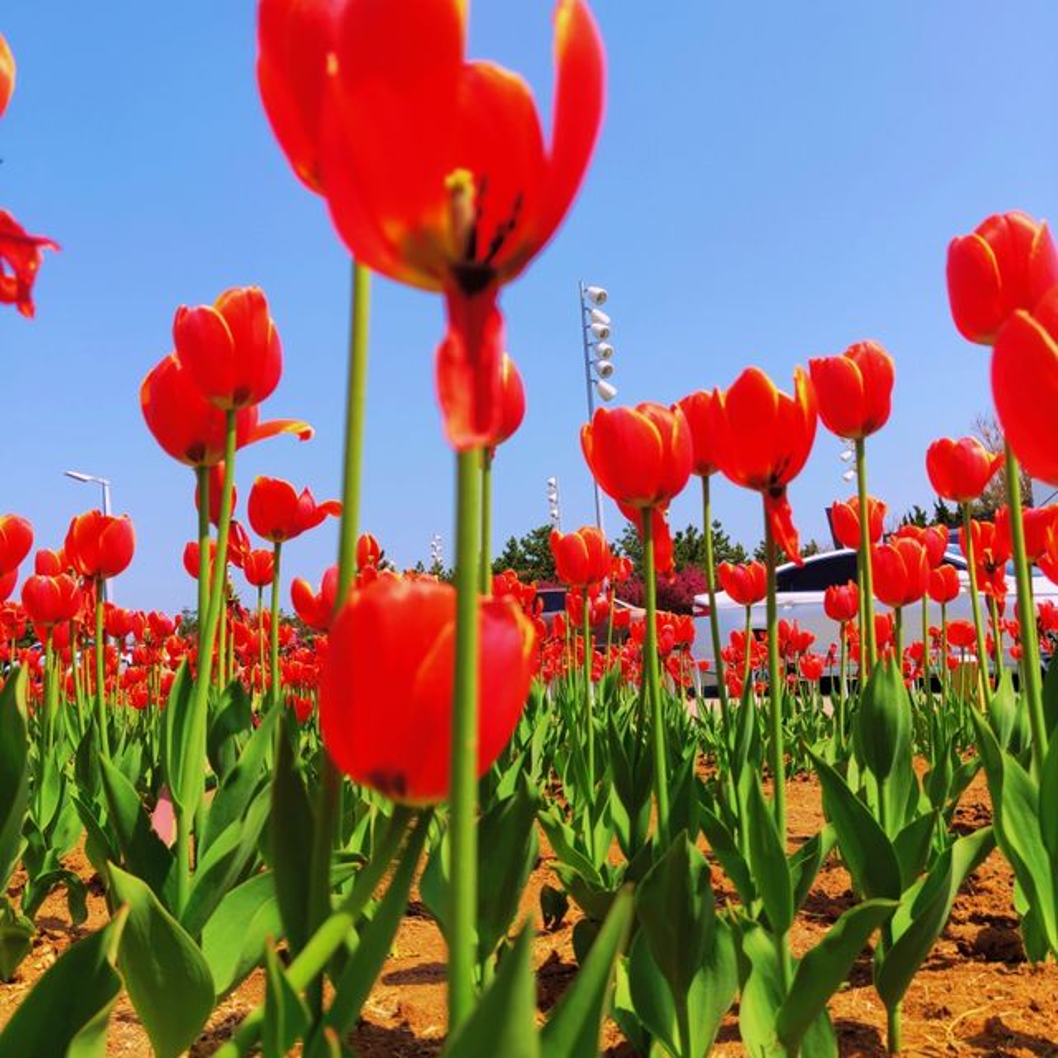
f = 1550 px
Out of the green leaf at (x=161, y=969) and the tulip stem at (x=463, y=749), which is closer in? The tulip stem.
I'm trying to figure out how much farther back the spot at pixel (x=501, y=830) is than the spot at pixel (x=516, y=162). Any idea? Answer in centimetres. The spot at pixel (x=501, y=830) is 53.2cm farther back.
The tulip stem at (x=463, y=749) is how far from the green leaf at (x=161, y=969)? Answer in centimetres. Just about 46.2cm.
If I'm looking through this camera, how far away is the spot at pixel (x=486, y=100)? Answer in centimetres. 53.3cm from the camera.
